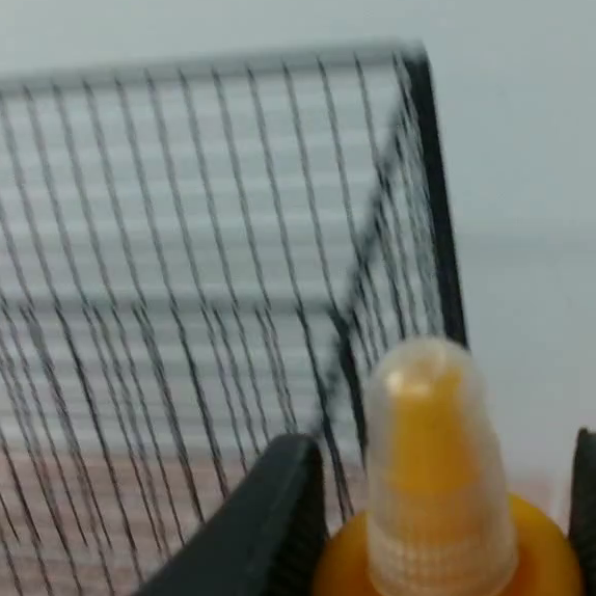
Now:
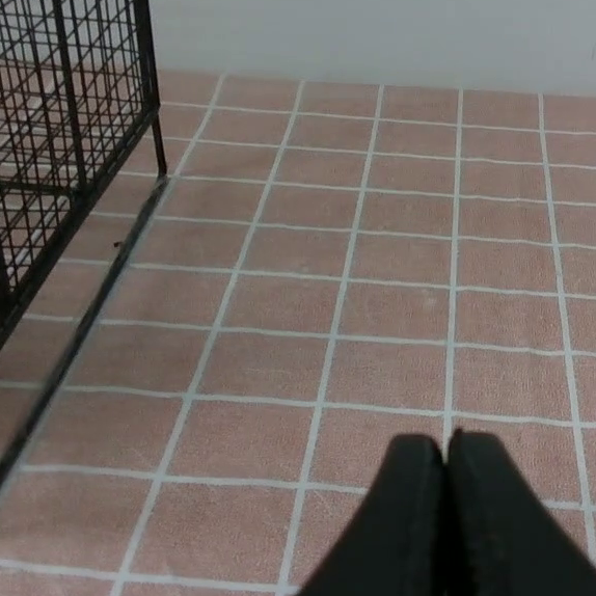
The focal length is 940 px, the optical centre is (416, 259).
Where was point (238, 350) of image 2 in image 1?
out of view
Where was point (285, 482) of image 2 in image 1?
out of view
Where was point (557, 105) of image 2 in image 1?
out of view
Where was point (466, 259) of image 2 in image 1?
out of view
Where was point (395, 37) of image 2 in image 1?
out of view
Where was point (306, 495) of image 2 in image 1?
out of view
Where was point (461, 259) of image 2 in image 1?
out of view
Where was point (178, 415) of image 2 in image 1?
out of view
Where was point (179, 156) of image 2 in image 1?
out of view
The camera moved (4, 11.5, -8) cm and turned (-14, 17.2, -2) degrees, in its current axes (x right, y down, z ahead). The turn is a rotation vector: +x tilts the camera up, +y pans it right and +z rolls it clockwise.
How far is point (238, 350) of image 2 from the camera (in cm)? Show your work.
Same point in image 1: out of view, so can't triangulate
Depth ≈ 37.9 cm
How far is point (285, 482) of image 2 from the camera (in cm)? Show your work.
Same point in image 1: out of view, so can't triangulate
Depth ≈ 32.2 cm
